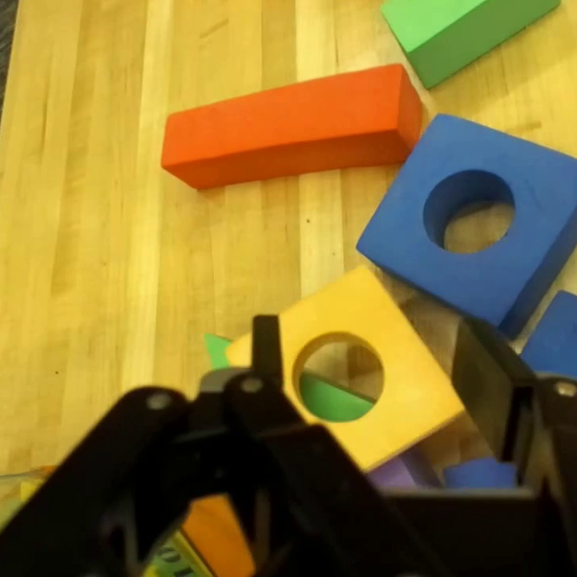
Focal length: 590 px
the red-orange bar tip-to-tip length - 16 centimetres.
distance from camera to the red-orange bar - 32 centimetres.
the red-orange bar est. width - 5 centimetres.
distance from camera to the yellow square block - 23 centimetres.
